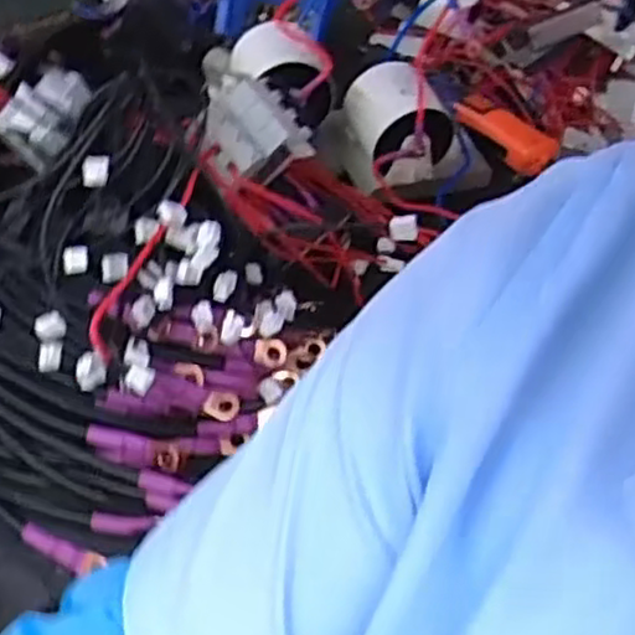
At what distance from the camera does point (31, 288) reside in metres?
0.592

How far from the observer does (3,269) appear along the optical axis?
1.944ft

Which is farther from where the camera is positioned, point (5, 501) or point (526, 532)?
point (5, 501)

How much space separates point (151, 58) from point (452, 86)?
17.82 inches

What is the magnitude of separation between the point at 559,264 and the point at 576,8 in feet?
2.970

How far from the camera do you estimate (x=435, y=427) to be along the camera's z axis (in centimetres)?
22.8

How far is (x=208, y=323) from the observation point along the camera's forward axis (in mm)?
549

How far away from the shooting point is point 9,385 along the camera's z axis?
1.897ft

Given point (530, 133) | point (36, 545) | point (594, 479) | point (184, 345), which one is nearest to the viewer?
point (594, 479)

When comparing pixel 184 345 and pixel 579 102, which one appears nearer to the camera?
pixel 184 345

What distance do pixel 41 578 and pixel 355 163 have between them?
0.488 metres

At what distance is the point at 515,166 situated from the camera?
84.2 cm

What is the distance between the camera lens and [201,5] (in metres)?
1.006

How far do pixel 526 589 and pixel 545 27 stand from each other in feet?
3.008

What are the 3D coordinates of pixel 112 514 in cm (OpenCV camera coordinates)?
(-13.0, 12.4, 55.3)

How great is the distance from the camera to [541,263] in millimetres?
224

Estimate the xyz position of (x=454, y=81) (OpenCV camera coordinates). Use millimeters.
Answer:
(175, -304, 1157)

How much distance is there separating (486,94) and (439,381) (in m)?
0.933

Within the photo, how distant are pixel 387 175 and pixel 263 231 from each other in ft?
0.547

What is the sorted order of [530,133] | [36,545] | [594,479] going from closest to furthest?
[594,479]
[36,545]
[530,133]

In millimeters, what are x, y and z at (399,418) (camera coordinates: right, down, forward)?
(22, 27, 236)

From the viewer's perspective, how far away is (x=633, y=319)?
211mm

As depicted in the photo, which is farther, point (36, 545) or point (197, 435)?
point (197, 435)
